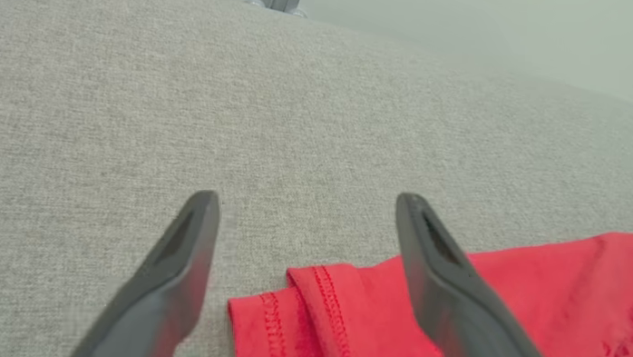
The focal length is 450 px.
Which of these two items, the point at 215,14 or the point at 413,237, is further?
the point at 215,14

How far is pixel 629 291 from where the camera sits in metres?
0.26

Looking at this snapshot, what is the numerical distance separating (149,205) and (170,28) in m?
0.15

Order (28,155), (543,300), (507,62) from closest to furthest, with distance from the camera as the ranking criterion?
(28,155) < (543,300) < (507,62)

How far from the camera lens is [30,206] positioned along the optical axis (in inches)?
6.64

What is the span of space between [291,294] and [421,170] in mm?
137

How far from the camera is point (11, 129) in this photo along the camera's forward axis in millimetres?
189

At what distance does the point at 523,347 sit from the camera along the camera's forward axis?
0.07 metres

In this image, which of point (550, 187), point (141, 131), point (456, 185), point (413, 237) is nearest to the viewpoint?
point (413, 237)

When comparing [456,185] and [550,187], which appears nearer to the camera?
[456,185]

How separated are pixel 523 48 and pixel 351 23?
0.36 metres

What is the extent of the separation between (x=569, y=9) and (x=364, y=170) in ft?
2.50

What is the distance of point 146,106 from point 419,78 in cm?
23.7

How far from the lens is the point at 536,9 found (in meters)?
0.80

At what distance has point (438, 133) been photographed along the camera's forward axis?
31.6 cm

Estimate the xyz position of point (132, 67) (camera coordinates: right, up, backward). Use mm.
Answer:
(-105, 63, -247)

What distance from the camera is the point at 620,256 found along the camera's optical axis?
0.918ft

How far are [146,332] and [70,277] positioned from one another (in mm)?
111

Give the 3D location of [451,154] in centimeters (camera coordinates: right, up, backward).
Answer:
(9.1, 1.6, -30.3)

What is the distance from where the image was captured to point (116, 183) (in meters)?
0.19

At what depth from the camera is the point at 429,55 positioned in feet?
1.44

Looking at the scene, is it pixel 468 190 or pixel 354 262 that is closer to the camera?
pixel 354 262

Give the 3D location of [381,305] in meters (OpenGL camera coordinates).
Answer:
(0.029, -0.056, -0.195)
